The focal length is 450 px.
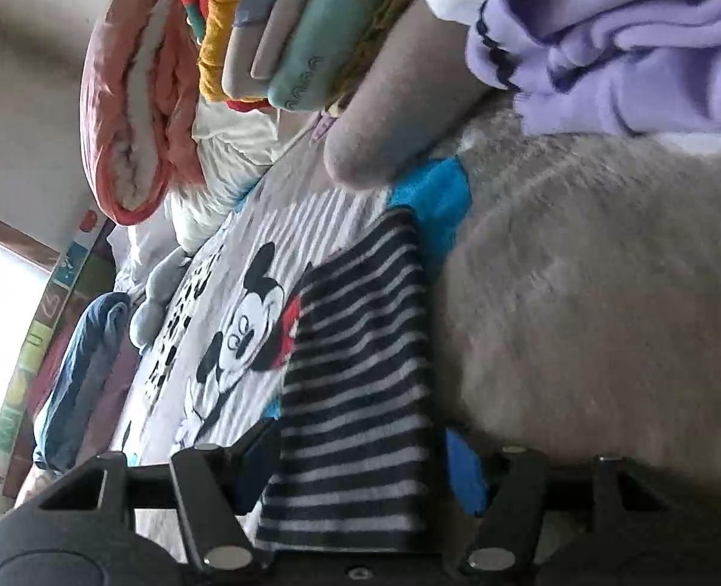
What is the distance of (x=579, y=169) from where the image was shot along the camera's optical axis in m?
0.152

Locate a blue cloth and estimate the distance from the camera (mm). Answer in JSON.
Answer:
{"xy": [437, 203], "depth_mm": 220}

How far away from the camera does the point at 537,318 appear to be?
5.46 inches

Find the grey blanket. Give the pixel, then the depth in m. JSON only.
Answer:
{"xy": [628, 311], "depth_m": 0.111}

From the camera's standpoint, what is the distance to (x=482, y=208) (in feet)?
0.624

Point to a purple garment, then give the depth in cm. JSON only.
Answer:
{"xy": [676, 30], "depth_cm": 9.7}

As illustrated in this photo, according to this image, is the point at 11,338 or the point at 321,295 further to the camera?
the point at 11,338

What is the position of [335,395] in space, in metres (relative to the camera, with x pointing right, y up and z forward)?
(-0.012, -0.047, 0.201)

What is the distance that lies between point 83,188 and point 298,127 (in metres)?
1.404

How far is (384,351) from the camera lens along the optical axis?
0.186 meters

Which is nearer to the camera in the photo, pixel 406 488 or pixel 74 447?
pixel 406 488

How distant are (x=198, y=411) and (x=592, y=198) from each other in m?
0.388

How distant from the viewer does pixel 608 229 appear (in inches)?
5.11

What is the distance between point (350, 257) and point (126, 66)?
71.1 centimetres

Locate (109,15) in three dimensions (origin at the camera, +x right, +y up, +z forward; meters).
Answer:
(-0.486, 0.551, 0.641)

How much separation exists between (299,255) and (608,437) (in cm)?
30.4

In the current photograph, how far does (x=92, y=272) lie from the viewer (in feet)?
4.822

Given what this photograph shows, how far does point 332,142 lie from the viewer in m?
0.274

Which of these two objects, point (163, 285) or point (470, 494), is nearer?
point (470, 494)

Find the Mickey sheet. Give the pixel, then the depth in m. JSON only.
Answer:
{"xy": [234, 323], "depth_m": 0.429}

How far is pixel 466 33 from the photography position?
0.196m
